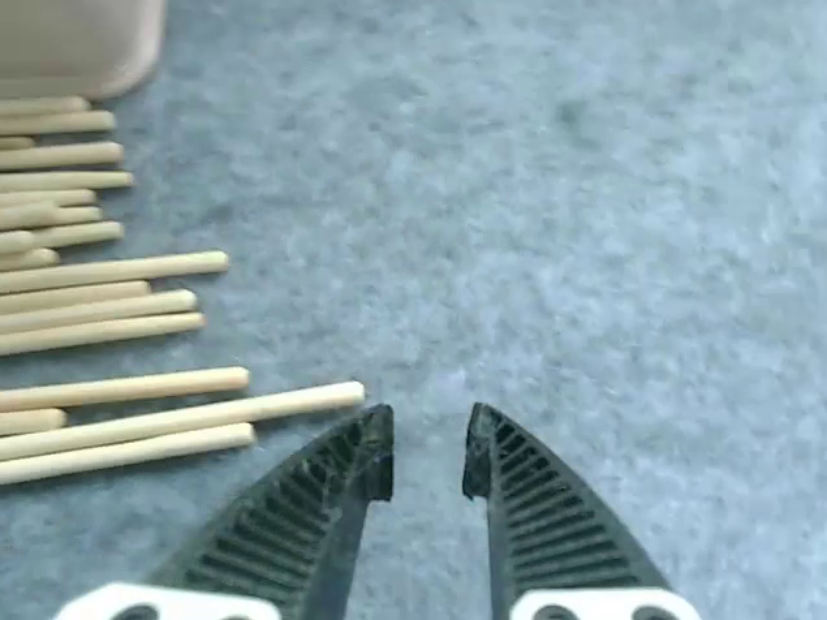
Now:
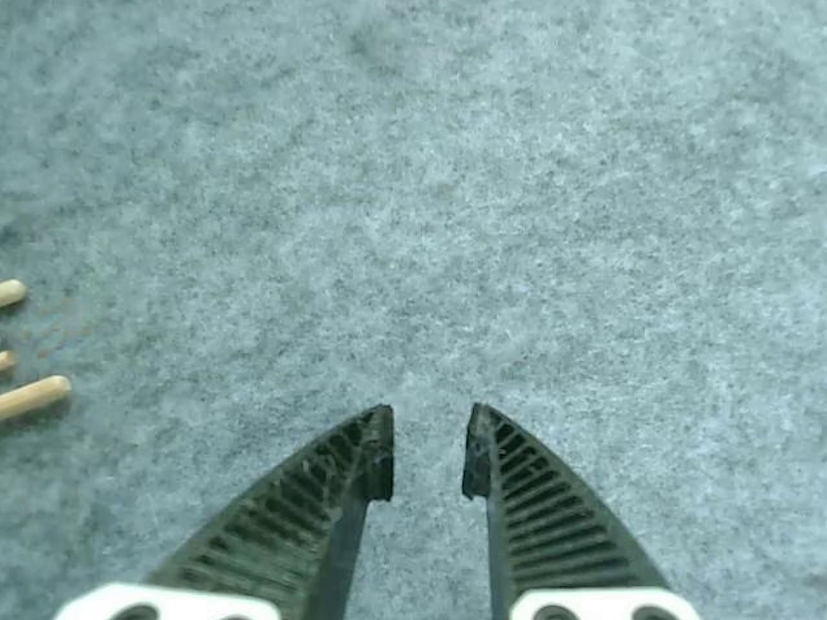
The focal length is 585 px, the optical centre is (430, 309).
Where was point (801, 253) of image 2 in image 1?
out of view
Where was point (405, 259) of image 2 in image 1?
[567, 315]
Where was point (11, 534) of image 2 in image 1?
[167, 480]
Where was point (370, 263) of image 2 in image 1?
[534, 311]
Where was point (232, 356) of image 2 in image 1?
[395, 365]
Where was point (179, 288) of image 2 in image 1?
[359, 293]
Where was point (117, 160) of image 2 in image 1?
[327, 167]
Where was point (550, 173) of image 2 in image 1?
[718, 266]
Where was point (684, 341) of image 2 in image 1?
[819, 456]
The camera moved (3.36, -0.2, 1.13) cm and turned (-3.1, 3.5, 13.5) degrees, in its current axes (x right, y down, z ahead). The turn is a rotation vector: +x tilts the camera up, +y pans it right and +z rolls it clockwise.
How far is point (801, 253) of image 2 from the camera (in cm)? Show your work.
Same point in image 1: out of view, so can't triangulate
Depth ≈ 16.0 cm
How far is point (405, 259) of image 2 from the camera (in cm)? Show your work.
Same point in image 1: (567, 315)
Lens distortion: small
Without the rotation = (567, 315) rotated by (3.1, -3.5, -13.5) degrees = (524, 256)
Shift in x = 524 − 405 = 119 px
Pixels from centre = 524 − 430 = 94 px
Depth = (focal length × move right − pixels from centre × move ahead) ÷ shift = (585 × 3.36 − 94 × 1.13) ÷ 119 = (1965.6 − 106.22) ÷ 119 = 1859.38 ÷ 119 = 15.6 cm
